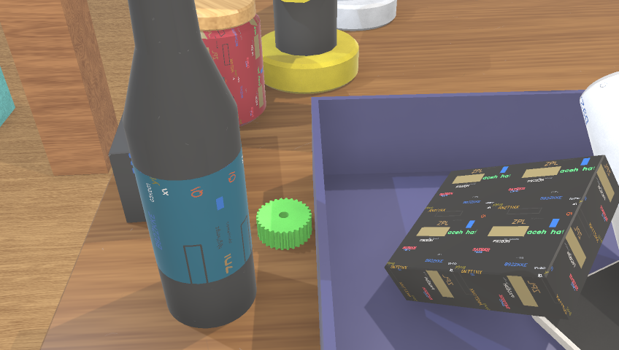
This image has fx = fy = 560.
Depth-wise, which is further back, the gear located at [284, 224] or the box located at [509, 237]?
gear
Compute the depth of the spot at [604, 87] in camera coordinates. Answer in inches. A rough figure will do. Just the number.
14
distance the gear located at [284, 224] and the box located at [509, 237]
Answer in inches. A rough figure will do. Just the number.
6
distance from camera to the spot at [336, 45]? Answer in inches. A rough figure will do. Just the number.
25
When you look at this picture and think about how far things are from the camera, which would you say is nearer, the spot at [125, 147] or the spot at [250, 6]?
spot at [125, 147]
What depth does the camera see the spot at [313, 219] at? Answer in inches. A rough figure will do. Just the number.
17
